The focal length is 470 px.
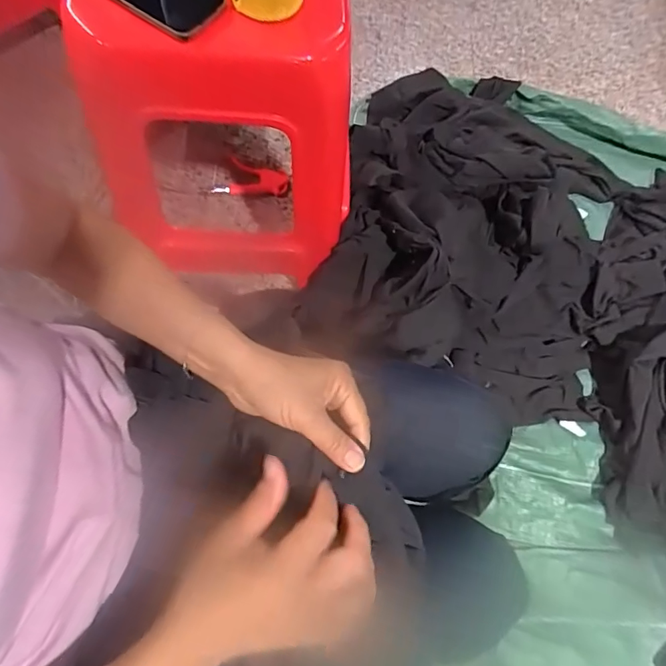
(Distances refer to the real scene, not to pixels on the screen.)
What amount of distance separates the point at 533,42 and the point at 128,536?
1400mm

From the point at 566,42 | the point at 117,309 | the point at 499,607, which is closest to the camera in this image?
the point at 117,309

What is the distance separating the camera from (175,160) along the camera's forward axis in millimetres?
955

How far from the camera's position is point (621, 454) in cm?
84.8

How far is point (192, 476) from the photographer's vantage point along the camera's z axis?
38.6 centimetres

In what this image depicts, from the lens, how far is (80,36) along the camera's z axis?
1.582 ft

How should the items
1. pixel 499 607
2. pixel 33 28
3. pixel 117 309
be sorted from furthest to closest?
pixel 33 28 → pixel 499 607 → pixel 117 309

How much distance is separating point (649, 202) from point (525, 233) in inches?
15.19

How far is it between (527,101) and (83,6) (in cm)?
93.9

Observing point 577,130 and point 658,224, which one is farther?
point 577,130

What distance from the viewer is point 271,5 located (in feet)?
1.536

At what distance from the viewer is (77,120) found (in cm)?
113.5

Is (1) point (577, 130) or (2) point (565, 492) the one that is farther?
(1) point (577, 130)

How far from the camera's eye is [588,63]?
119.3cm

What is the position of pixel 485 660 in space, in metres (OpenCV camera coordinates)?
(0.250, 0.538, 0.767)

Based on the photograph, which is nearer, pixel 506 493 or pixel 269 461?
pixel 269 461

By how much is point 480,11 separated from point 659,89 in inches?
19.69

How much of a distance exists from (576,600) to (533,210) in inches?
27.04

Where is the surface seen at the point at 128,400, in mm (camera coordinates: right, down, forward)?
(-171, 57, 390)

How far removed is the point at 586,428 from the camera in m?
0.886

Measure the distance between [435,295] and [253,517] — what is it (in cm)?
52.8

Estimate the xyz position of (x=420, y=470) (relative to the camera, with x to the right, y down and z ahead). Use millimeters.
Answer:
(88, 139, 473)

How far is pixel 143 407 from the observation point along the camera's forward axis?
1.273ft
